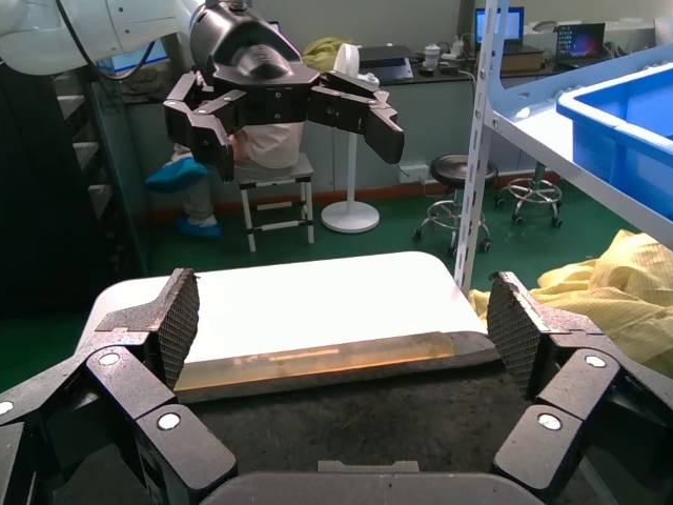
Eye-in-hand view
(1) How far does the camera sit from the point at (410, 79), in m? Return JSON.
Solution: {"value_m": 2.450}
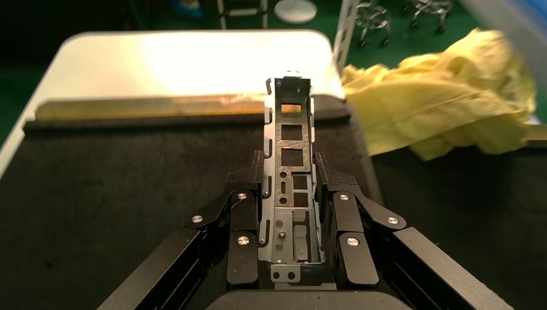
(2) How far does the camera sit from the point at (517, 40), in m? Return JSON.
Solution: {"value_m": 0.182}
